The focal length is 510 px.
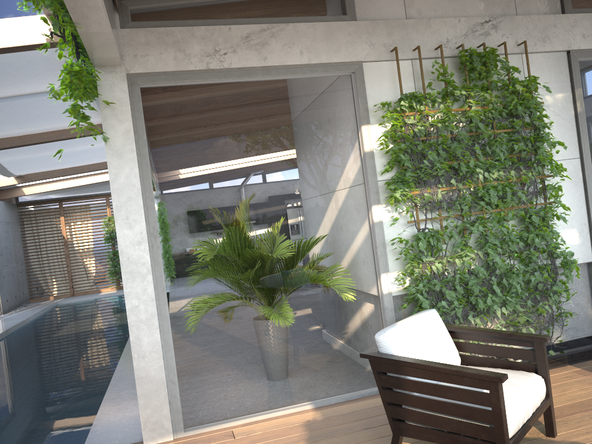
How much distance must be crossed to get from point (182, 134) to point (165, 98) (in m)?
0.29

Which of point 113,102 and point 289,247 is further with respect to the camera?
point 289,247

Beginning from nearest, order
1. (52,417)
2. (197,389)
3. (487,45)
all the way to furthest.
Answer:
1. (197,389)
2. (487,45)
3. (52,417)

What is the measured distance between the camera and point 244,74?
3893 millimetres

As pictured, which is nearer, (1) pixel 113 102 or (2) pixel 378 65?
(1) pixel 113 102

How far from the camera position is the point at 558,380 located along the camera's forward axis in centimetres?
388

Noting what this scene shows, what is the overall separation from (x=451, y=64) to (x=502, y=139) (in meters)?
0.78

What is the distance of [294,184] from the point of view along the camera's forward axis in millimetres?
4005

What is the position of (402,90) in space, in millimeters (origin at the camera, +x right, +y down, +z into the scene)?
(848, -1046, 4076)

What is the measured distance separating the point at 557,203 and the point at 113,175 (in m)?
3.59

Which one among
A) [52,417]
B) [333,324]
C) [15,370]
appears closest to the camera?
[333,324]

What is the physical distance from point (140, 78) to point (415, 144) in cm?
212

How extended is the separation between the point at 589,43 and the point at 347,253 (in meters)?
2.97

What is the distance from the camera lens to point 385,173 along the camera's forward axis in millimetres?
4068

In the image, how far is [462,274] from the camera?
4135 mm

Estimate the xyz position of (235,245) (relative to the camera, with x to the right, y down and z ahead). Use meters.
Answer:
(-0.46, 0.18, 3.88)

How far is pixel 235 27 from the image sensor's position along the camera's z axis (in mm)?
3870

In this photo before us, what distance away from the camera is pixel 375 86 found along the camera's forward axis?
416 centimetres

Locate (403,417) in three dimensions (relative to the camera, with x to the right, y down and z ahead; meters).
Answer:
(0.59, 1.07, 2.81)

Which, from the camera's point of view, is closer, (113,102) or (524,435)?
(524,435)

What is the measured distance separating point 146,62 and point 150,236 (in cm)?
126

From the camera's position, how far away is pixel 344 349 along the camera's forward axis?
13.3 feet

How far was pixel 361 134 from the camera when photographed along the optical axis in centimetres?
412
